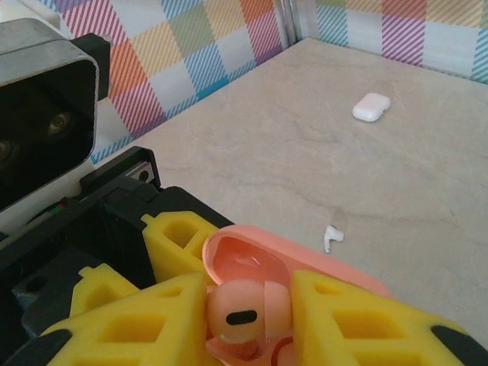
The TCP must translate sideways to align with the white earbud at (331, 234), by 10 cm right.
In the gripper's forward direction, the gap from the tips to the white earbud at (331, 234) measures 27 cm.
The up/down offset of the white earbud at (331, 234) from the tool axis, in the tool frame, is 20 cm down.
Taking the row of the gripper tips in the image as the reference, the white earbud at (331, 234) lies above it.
